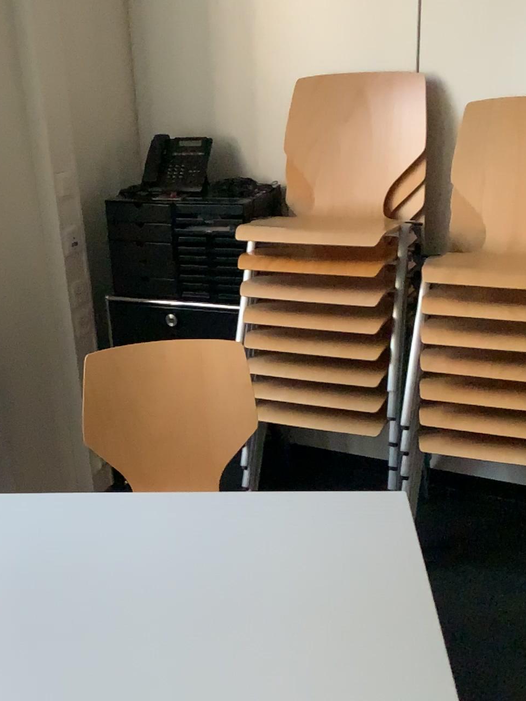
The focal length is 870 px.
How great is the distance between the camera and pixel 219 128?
2969mm

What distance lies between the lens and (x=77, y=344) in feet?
9.68

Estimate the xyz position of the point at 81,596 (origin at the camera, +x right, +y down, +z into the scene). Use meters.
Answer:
(-0.28, 0.38, 1.31)

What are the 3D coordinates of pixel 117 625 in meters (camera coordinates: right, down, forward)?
(-0.21, 0.40, 1.24)

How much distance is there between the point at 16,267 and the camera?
8.83 ft

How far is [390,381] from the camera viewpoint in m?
2.46

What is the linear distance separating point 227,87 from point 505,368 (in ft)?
4.42

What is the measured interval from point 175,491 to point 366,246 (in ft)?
2.75

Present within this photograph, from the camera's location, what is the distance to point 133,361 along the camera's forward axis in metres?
2.14

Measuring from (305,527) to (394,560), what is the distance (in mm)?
169

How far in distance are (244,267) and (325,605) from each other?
1303 millimetres

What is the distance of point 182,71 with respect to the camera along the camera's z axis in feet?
9.73

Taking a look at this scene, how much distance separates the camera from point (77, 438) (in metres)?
3.12

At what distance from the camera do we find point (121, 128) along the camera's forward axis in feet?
10.1

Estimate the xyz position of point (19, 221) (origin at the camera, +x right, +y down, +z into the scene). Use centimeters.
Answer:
(-76, -40, 268)

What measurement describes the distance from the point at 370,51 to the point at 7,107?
3.62ft

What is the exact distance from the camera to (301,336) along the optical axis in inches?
101
